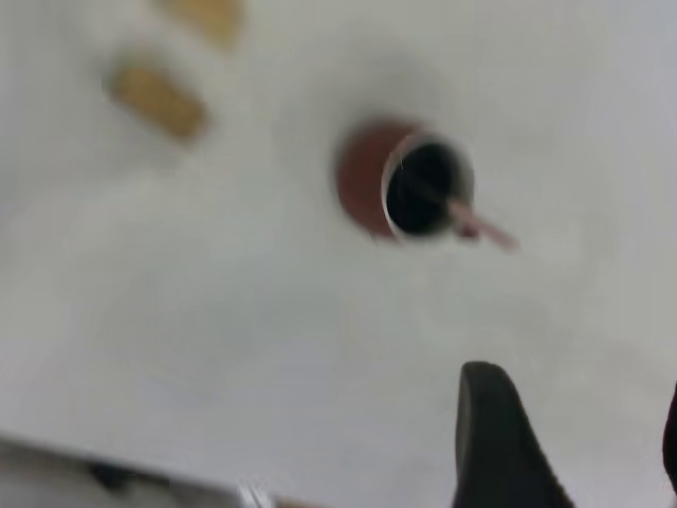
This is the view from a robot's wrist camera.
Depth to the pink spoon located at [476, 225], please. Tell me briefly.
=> Around 0.552 metres.
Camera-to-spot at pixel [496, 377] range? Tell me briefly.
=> Approximately 0.115 metres.
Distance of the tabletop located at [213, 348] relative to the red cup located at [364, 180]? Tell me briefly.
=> 0.191 metres
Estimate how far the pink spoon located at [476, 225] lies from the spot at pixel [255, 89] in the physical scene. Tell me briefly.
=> I'd say 0.215 metres.
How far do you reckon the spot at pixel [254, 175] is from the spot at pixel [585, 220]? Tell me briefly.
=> ~0.354 metres
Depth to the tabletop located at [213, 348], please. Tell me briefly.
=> Looks like 0.547 metres.
